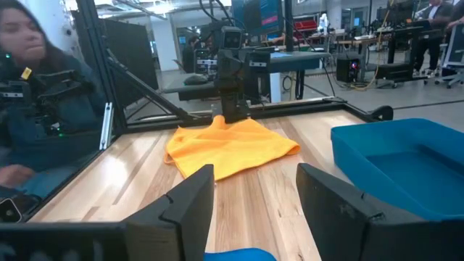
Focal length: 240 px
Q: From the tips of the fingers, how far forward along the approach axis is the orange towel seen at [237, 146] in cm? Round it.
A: Still 40 centimeters.
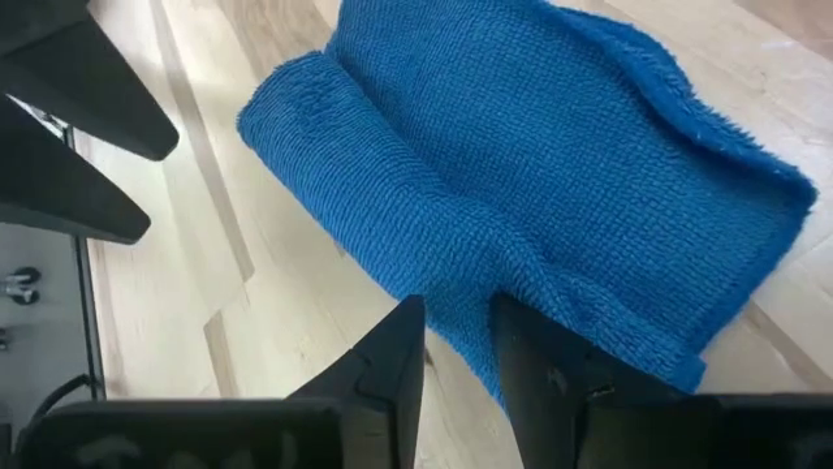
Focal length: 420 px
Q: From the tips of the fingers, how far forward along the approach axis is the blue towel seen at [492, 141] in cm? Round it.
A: Still 3 centimeters.
